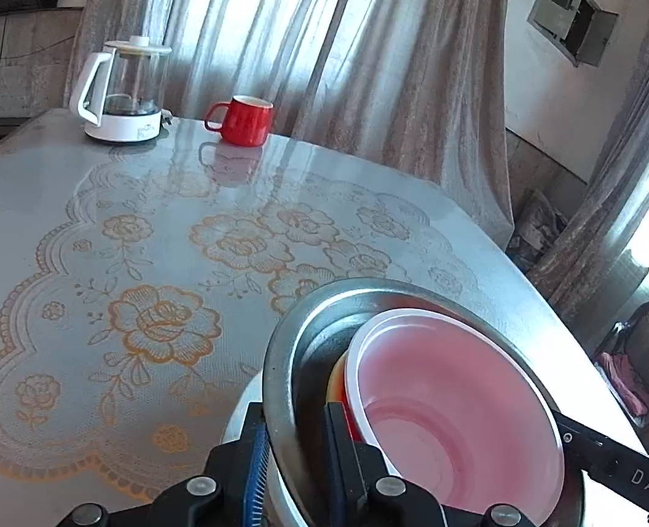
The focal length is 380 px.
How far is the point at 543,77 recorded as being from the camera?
204.4cm

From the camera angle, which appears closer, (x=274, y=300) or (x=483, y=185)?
(x=274, y=300)

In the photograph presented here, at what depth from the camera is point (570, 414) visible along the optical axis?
1.217 ft

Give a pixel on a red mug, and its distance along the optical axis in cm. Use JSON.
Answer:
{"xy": [243, 120], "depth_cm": 64.9}

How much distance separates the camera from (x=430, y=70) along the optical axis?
163.5 centimetres

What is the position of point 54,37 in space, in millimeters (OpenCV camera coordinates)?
(-1258, -1173, 1243)

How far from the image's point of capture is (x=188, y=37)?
1.427 m

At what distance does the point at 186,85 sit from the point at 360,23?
870 millimetres

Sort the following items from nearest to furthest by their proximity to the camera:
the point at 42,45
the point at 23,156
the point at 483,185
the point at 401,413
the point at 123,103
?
the point at 401,413, the point at 23,156, the point at 123,103, the point at 42,45, the point at 483,185

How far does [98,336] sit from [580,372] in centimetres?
61.5

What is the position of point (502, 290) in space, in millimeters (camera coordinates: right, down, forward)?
(293, 36, 572)

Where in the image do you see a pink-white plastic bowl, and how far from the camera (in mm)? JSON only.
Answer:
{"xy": [459, 406], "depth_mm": 170}

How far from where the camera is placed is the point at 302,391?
129 mm

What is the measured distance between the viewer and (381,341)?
0.524ft

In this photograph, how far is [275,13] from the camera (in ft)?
4.776

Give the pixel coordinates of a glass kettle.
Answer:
(123,91)

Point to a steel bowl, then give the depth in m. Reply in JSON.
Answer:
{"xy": [299, 333], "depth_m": 0.141}

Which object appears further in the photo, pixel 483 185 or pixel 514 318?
pixel 483 185

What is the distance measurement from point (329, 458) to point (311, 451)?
0.062 ft

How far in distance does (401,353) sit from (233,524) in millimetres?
122

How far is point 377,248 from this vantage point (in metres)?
0.514
